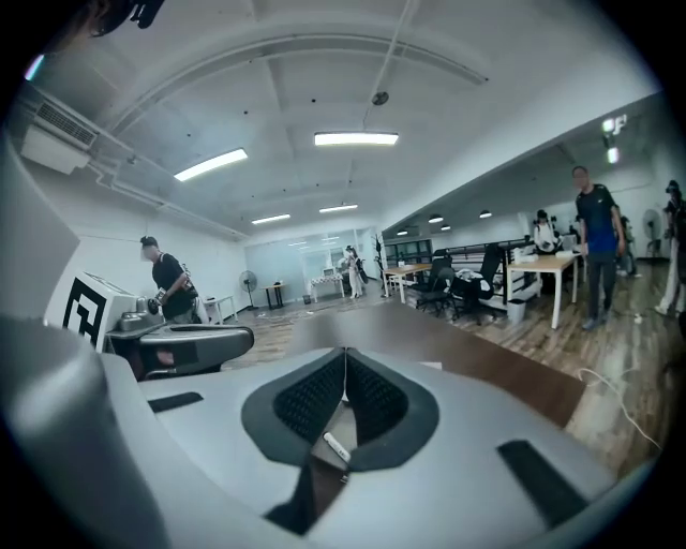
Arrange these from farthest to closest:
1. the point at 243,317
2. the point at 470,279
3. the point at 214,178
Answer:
the point at 243,317
the point at 214,178
the point at 470,279

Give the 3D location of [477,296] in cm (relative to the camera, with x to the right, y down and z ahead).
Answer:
(179.1, 33.5, 183.7)

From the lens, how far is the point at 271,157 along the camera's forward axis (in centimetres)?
279.9

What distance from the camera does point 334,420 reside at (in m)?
0.299

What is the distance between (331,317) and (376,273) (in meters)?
4.890

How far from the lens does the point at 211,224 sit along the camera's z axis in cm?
342.2

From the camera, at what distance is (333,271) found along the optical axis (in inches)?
201.40

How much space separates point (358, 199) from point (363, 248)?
177.8cm

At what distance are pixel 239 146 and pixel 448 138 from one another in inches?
146.54

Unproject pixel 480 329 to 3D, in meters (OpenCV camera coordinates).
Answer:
(1.730, 0.743, 1.658)

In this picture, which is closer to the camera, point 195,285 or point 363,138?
point 363,138

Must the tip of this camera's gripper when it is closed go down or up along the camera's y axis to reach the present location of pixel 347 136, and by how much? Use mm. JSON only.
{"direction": "up", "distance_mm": 1786}

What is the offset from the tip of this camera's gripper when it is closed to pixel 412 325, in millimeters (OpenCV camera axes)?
(346, 221, 666)

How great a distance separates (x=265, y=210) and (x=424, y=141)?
16.909ft

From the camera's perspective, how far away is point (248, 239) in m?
5.551

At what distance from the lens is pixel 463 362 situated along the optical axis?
407 mm

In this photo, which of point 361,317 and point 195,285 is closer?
point 361,317

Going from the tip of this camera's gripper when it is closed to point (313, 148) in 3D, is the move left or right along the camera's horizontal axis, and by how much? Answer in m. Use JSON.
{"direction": "left", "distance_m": 0.657}

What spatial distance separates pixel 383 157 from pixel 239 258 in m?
5.715

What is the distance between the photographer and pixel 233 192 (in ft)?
12.004

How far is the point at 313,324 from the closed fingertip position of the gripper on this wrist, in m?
0.984

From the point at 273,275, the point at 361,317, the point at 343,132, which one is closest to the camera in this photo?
the point at 361,317

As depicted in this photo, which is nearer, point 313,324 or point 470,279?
point 313,324

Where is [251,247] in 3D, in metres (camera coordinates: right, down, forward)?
(-3.571, -0.936, 5.566)

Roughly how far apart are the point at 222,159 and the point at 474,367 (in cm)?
292.6

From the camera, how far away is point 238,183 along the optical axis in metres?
3.372

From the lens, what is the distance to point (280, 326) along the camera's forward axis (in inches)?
132.12
